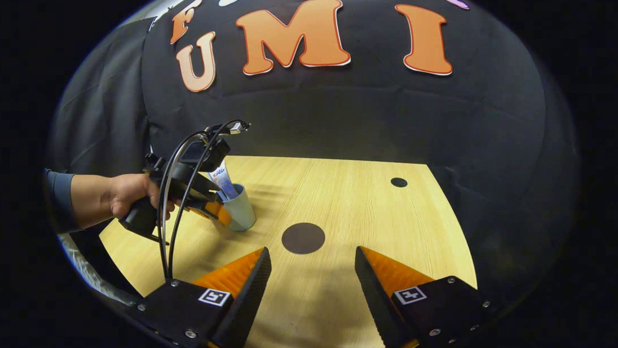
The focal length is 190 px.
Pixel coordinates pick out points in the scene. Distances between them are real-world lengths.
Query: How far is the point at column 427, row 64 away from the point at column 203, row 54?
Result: 83.0 centimeters.
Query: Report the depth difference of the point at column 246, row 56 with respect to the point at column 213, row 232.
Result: 7.8 centimeters.
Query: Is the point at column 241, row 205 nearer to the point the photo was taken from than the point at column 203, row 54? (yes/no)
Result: Yes.
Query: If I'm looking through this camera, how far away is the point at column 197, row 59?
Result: 51.6 centimeters.
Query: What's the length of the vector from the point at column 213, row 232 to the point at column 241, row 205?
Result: 14.5 centimeters.
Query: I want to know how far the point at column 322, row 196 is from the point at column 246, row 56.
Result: 60.8 centimeters.
